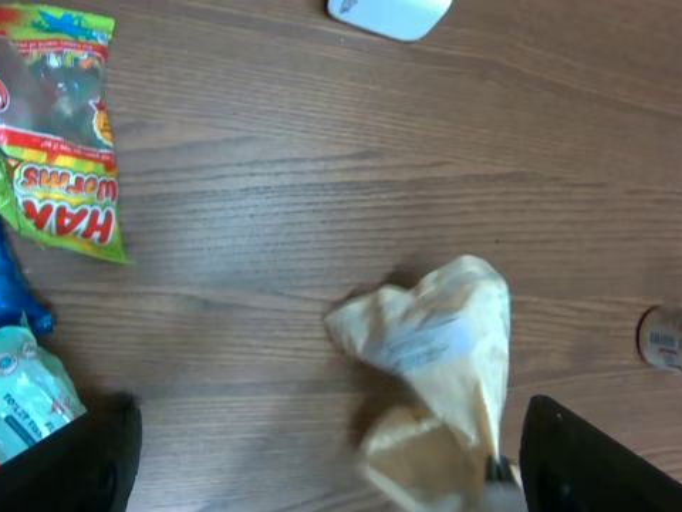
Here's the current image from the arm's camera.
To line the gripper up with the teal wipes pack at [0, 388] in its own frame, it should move 186 mm to the left and 111 mm down.
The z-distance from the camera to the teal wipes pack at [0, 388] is 262 mm.
